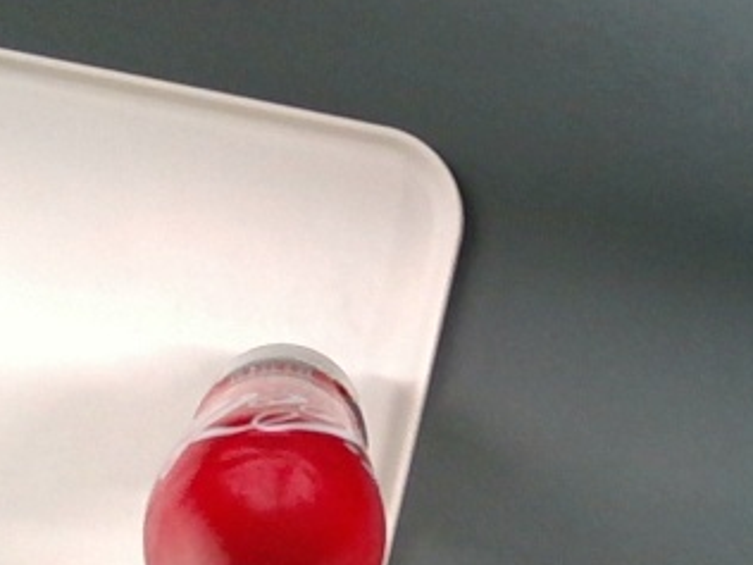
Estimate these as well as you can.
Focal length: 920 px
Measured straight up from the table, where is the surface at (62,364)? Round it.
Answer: The surface at (62,364) is 0 in above the table.
